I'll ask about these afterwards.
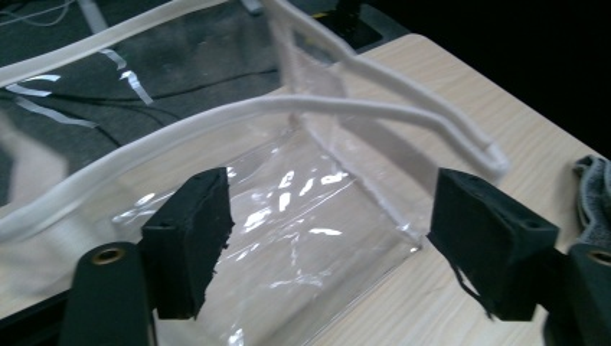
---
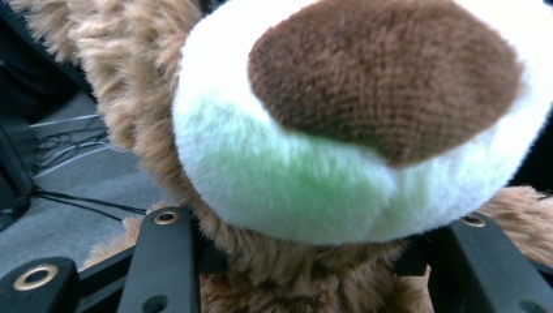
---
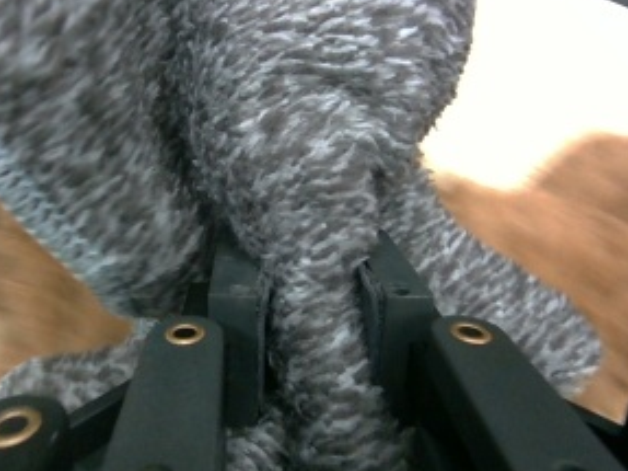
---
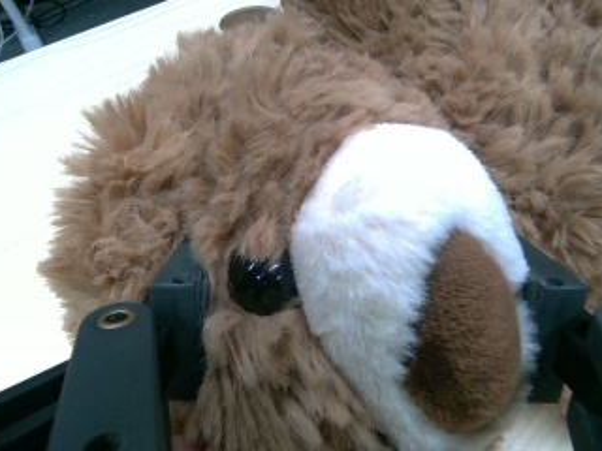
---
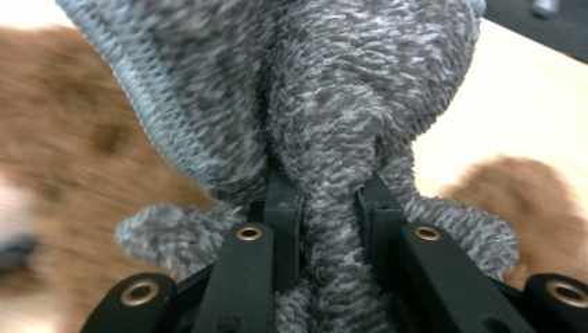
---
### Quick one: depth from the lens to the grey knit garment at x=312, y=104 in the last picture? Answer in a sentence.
From where the picture was taken, the grey knit garment at x=312, y=104 in the last picture is about 8.1 cm away.

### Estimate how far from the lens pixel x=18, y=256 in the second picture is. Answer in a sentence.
The picture puts pixel x=18, y=256 in the second picture at a depth of 116.9 cm.

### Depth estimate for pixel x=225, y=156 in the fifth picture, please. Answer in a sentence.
The distance between the lens and pixel x=225, y=156 in the fifth picture is 8.7 cm.

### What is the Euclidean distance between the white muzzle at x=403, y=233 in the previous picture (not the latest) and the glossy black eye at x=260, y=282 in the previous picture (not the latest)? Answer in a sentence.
Taking depth into account, the white muzzle at x=403, y=233 in the previous picture (not the latest) and the glossy black eye at x=260, y=282 in the previous picture (not the latest) are 3.0 cm apart.

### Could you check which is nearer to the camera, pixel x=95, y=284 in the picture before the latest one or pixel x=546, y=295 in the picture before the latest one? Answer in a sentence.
Of pixel x=95, y=284 in the picture before the latest one and pixel x=546, y=295 in the picture before the latest one, the camera is closer to pixel x=546, y=295 in the picture before the latest one.

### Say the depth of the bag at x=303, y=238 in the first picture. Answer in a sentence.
The depth of the bag at x=303, y=238 in the first picture is 31.4 cm.

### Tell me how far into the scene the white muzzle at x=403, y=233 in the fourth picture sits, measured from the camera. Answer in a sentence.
The estimated depth of the white muzzle at x=403, y=233 in the fourth picture from the camera is 7.3 cm.

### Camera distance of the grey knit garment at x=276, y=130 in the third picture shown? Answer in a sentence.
The camera depth at the grey knit garment at x=276, y=130 in the third picture shown is 7.9 cm.

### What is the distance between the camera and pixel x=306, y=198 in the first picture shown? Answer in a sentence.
Pixel x=306, y=198 in the first picture shown sits 34.1 cm from the camera.

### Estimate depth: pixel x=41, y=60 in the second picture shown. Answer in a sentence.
Pixel x=41, y=60 in the second picture shown has a depth from the camera of 158.9 cm.

